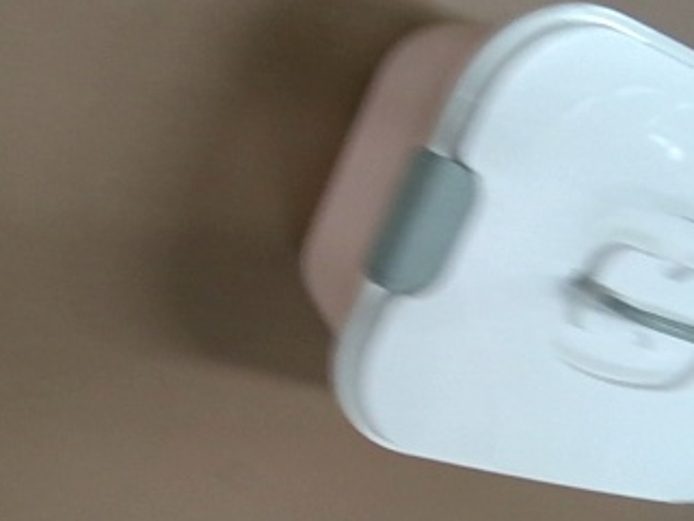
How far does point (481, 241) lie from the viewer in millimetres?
404

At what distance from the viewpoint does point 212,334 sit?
0.540 metres

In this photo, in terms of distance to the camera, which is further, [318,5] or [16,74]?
[318,5]

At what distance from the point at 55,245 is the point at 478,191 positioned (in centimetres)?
24.8

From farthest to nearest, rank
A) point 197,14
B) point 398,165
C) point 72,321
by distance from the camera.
1. point 72,321
2. point 197,14
3. point 398,165

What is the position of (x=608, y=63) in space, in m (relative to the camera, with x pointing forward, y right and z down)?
(0.391, 0.117, -0.088)

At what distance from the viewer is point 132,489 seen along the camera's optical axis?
0.563 m

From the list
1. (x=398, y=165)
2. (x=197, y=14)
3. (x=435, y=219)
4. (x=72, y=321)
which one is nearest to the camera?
(x=435, y=219)

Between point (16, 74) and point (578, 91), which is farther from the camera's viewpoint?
point (16, 74)

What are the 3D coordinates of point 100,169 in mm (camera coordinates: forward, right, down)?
(475, -141, -52)

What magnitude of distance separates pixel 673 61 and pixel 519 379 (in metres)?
0.171

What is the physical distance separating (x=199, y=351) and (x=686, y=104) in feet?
1.039

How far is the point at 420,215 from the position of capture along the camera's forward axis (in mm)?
384

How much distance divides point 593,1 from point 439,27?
118mm

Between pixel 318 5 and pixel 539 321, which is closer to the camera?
pixel 539 321

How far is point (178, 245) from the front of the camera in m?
0.509

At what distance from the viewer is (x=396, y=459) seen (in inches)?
25.14

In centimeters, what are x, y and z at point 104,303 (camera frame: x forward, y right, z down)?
(50.6, -14.9, 2.7)

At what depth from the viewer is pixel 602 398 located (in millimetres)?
473

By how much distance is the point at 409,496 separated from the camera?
0.658 m

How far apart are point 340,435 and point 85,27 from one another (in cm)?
33.1

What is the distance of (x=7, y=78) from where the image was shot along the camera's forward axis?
0.439 meters

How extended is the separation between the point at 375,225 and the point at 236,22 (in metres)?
0.143
